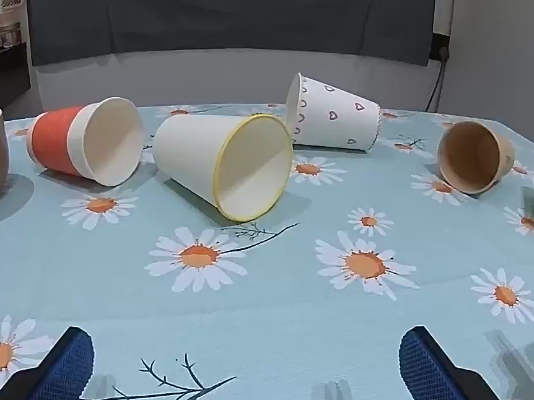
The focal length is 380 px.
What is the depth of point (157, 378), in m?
0.161
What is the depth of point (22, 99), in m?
0.922
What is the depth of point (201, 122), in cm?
26.5
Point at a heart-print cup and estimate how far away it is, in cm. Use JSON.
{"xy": [326, 115], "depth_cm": 35.5}
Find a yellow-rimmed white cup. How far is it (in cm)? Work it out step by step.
Position in the image: (236, 162)
Opposite edges: (157, 167), (291, 167)
Size in pixels = 291 - 157 = 134 px
True size ~ 10.4 cm
Depth = focal length * true size / size in pixels = 380 * 10.4 / 134 = 29.5 cm
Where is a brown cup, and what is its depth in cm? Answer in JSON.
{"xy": [474, 154], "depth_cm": 35.1}
